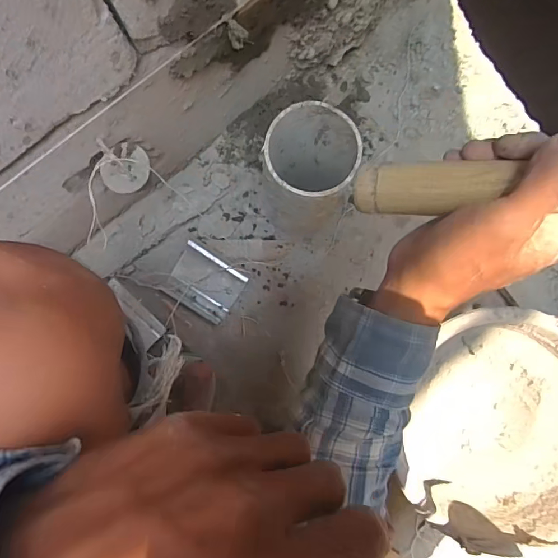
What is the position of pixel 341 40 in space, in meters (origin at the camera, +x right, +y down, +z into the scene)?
(0.071, -0.271, 0.480)

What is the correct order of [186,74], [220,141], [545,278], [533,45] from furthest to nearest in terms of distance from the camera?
[533,45], [545,278], [220,141], [186,74]

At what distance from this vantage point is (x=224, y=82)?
0.402m

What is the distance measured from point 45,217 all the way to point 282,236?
28.5 cm

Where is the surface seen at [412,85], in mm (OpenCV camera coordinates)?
(173, -250, 548)

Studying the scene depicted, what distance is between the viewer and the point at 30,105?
0.848 feet

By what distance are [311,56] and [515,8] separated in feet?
3.263

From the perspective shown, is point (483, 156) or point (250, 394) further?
point (250, 394)

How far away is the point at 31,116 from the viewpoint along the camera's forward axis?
26.7cm

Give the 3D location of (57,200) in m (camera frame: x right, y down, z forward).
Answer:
(-0.202, -0.071, 0.386)

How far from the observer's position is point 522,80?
111.6 centimetres

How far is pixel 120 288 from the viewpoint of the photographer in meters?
0.526

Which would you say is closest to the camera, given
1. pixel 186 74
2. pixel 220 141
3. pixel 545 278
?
pixel 186 74

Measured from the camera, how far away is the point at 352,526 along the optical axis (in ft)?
0.465

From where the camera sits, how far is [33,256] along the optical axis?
19.0 centimetres

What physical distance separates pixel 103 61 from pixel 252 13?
117 mm

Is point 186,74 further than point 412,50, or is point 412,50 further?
point 412,50

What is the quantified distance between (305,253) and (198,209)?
152 millimetres

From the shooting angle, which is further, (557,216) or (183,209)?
(183,209)

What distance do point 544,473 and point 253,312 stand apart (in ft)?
1.257

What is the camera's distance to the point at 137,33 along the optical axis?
10.63 inches

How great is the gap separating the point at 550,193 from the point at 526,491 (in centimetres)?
40.8

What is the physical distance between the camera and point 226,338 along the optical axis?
22.37 inches
